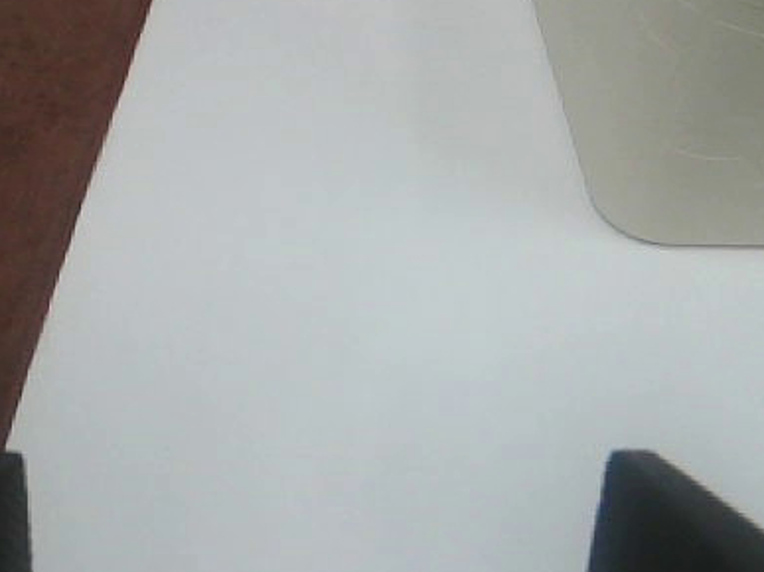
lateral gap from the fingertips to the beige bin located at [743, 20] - 16.5 cm right.
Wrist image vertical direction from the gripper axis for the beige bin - Up.
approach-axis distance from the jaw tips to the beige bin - 27.1 cm.
